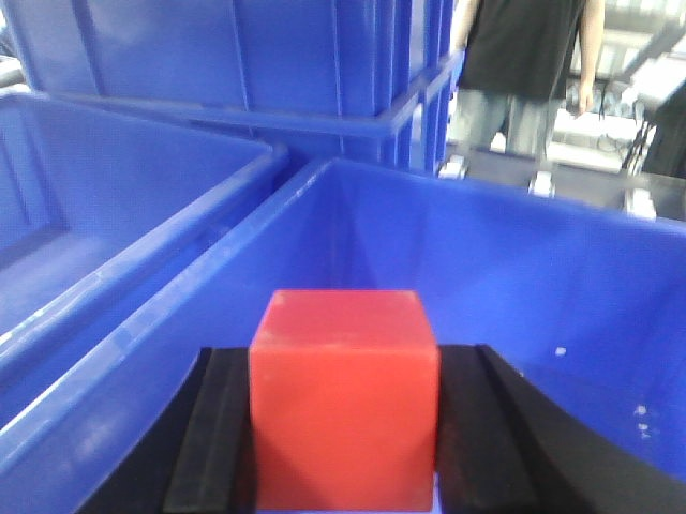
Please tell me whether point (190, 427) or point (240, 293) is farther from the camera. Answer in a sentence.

It would be point (240, 293).

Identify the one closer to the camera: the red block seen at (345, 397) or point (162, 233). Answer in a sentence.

The red block seen at (345, 397) sits closer.

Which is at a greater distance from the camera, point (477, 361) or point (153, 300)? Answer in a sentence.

Point (153, 300), it's more distant.

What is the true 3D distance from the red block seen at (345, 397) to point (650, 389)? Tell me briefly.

Roughly 464 mm.

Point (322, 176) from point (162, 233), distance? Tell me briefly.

Roughly 155 mm in a straight line.

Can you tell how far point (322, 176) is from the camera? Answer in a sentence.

It's roughly 463 mm from the lens.

